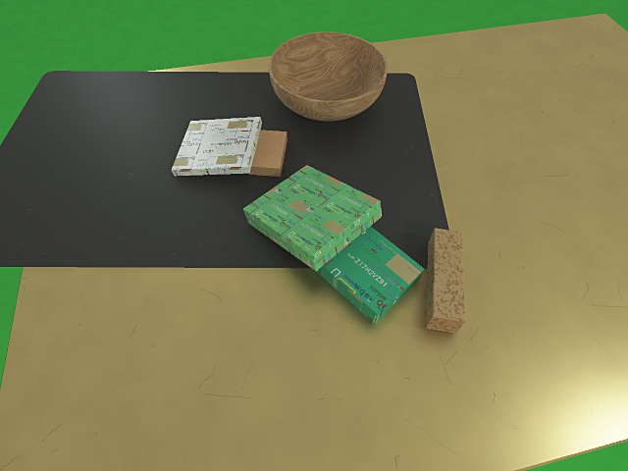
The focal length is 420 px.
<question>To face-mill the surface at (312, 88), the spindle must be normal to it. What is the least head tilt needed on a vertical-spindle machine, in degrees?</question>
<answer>about 0 deg</answer>
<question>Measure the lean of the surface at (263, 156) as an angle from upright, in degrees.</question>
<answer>about 90 deg</answer>
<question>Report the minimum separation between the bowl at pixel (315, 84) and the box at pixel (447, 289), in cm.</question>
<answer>about 19.4 cm</answer>
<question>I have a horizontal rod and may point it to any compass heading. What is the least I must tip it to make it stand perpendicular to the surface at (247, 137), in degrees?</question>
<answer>about 81 deg</answer>
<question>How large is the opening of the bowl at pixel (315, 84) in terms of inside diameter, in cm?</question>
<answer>about 15.4 cm</answer>
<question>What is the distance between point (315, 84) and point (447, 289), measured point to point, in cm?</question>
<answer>about 37.8 cm</answer>
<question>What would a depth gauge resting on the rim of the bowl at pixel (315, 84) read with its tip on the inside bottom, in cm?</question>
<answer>about 5.4 cm</answer>
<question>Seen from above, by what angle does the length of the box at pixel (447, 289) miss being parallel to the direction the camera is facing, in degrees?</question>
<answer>about 10 deg</answer>
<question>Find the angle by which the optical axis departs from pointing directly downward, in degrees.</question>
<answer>about 34 deg</answer>
